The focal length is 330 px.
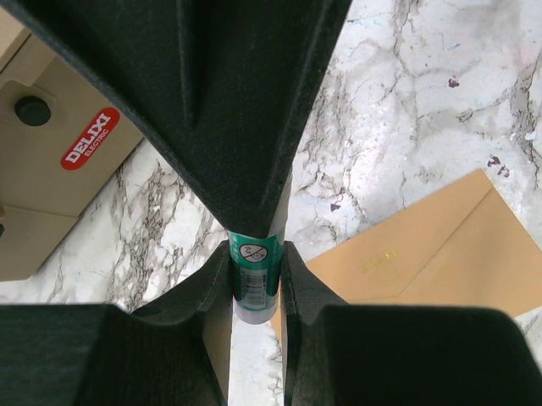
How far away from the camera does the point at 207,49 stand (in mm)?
63

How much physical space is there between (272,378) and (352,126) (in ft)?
0.803

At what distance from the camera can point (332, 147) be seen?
319 millimetres

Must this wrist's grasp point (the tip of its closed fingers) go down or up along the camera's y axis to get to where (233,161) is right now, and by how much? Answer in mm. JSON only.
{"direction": "up", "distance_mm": 30}

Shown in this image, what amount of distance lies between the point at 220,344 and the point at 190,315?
0.131 ft

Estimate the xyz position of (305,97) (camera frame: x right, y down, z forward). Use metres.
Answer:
(0.006, -0.021, 0.063)

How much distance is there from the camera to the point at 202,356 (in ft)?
0.258

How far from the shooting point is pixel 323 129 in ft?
1.069

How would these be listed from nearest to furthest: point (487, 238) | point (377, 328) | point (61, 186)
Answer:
point (377, 328), point (487, 238), point (61, 186)

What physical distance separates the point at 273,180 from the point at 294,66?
0.089 feet

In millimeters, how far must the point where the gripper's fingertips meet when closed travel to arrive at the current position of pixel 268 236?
46

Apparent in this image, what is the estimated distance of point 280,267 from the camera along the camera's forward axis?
5.03 inches

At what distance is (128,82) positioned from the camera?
2.66 inches

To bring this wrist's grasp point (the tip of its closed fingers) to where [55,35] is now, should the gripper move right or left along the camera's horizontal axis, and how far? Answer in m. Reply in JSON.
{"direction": "left", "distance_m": 0.032}

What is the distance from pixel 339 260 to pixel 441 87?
7.15 inches

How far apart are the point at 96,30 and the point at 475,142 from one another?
30.1 cm

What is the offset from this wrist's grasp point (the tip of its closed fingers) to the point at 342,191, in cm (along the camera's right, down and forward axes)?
(7.0, -3.3, 15.9)

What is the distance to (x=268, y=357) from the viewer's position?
11.86 inches

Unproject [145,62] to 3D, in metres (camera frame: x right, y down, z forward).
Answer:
(-0.025, -0.029, 0.065)

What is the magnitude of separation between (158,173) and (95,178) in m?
0.070

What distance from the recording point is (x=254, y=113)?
2.76 inches

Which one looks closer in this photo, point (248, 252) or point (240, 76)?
point (240, 76)

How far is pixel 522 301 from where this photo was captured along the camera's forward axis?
249 mm

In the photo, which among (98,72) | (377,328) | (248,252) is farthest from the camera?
(248,252)

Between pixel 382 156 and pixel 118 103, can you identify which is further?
pixel 382 156

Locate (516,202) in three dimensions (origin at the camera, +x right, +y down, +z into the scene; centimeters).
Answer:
(19.4, -0.4, 26.3)

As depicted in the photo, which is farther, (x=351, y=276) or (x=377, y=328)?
(x=351, y=276)
